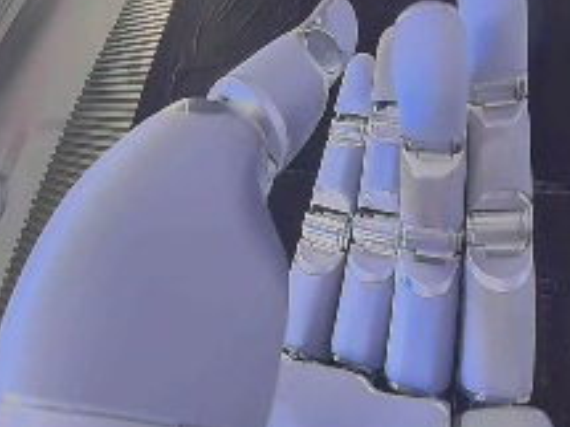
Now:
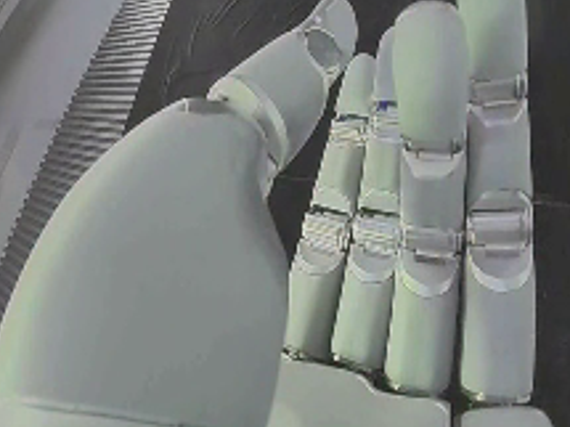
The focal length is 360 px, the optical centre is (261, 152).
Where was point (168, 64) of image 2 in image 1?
[173, 61]
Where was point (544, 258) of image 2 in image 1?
[552, 252]
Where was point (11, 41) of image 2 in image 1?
[17, 43]
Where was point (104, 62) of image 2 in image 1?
[110, 61]
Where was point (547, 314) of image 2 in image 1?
[557, 305]
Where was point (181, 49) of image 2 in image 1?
[186, 45]
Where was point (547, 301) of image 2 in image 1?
[557, 291]
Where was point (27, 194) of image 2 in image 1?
[35, 195]
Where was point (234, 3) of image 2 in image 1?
out of view
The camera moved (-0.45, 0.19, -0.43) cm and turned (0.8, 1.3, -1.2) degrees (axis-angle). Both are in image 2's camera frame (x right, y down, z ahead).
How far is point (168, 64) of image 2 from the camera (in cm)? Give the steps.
Same point in image 1: (173, 61)
Lens distortion: too large to triangulate
Estimated depth ≈ 121.1 cm
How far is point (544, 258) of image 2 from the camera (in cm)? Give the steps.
Same point in image 1: (552, 252)
Lens distortion: too large to triangulate
Estimated depth ≈ 56.9 cm
